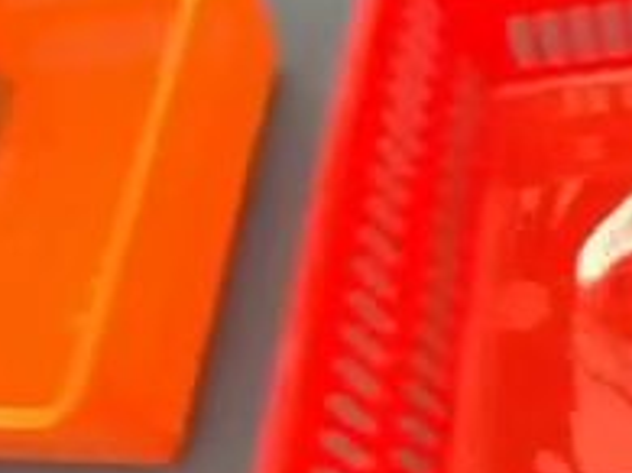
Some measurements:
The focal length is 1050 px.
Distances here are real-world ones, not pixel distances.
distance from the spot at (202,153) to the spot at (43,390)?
7.6 centimetres
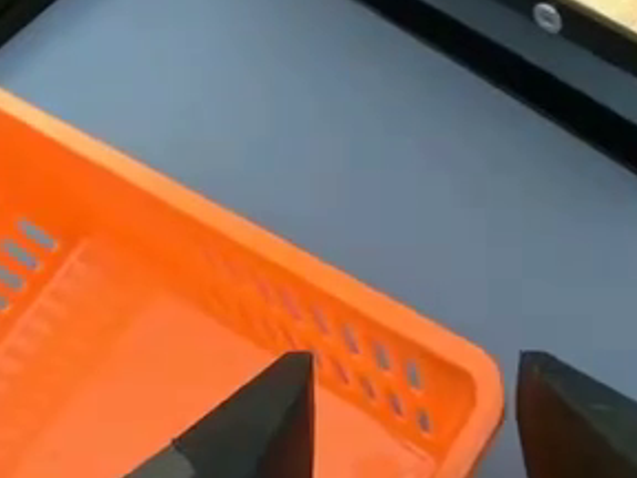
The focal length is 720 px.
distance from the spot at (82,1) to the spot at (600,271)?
20.4 centimetres
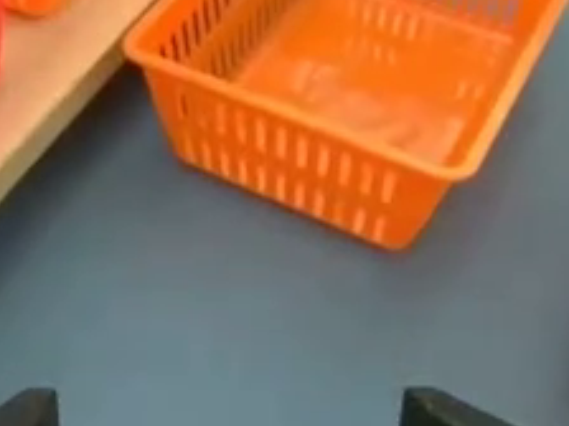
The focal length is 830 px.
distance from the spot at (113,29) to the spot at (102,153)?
4.6 centimetres
